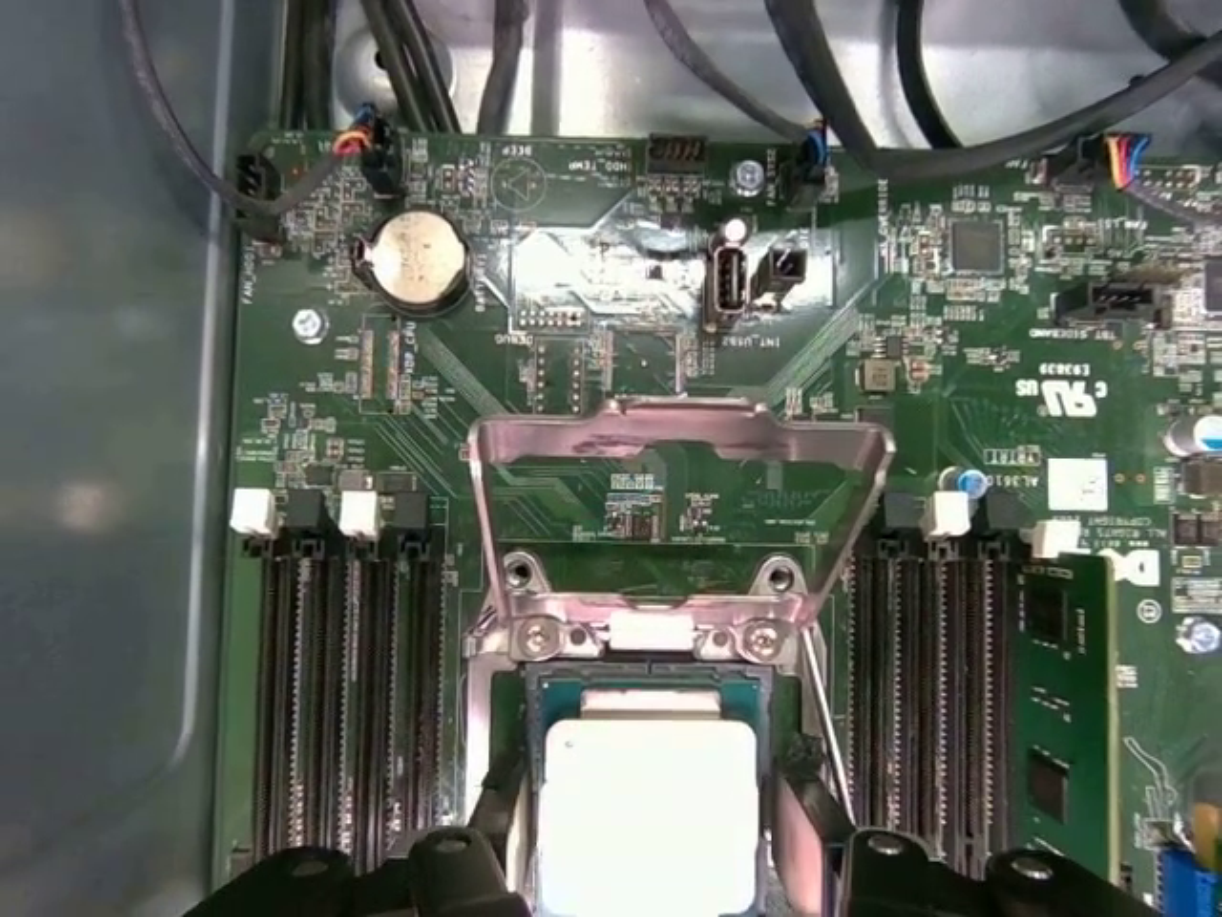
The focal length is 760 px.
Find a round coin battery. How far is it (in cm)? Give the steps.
Position in the image: (417, 258)
Endpoints: (387, 219), (443, 313)
Span in pixels = √((443 - 387)² + (313 - 219)²) = 109 px
Actual span ≈ 2.3 cm
Distance = focal length × actual span / span in pixels = 760 × 2.3 / 109 = 16.0 cm
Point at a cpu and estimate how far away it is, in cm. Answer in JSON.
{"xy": [648, 814], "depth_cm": 14.8}
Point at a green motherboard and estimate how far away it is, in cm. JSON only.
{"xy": [953, 344], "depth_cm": 16.8}
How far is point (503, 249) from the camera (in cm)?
16.7
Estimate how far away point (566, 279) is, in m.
0.167
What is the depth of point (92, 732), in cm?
12.4
